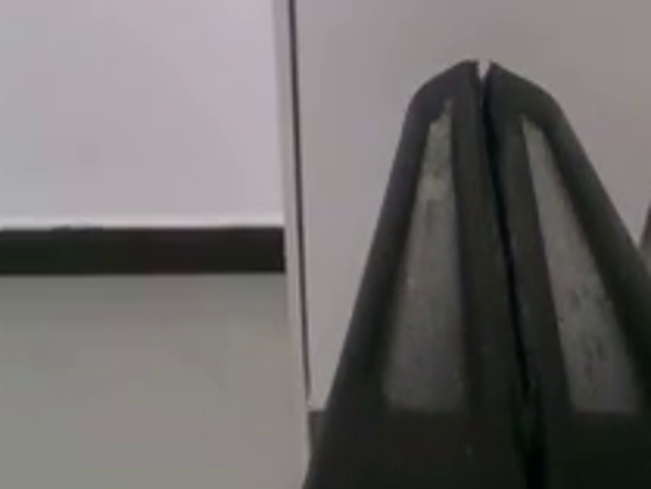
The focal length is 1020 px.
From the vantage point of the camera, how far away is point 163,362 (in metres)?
0.97

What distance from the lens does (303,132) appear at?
1.888 ft

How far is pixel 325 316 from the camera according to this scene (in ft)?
2.29

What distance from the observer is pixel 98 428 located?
938 millimetres

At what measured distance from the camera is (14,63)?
2.785ft

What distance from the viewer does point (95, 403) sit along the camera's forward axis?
0.95 meters

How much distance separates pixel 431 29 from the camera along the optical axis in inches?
20.74

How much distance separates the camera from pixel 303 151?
0.58 m

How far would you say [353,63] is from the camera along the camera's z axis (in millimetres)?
540
